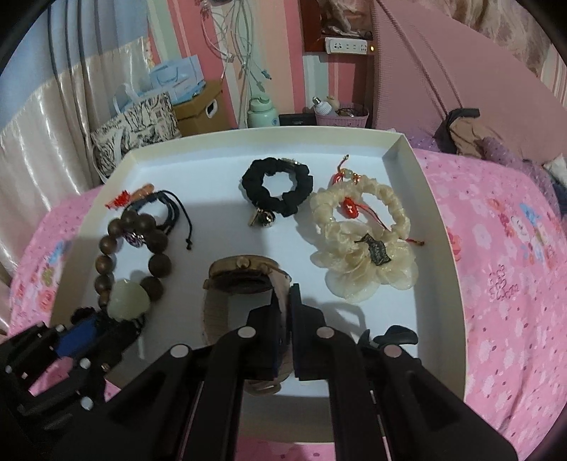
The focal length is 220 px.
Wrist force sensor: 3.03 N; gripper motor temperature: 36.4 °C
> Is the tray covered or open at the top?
Open at the top
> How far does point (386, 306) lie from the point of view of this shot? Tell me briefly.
Looks like 130 millimetres.
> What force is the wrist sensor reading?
The wrist force sensor reads 3.03 N.
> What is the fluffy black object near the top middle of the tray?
Scrunchie
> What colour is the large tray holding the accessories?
White or off-white
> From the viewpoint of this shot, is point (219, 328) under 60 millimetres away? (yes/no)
No.
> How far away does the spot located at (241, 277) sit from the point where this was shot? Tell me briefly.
The spot located at (241, 277) sits about 118 millimetres away.
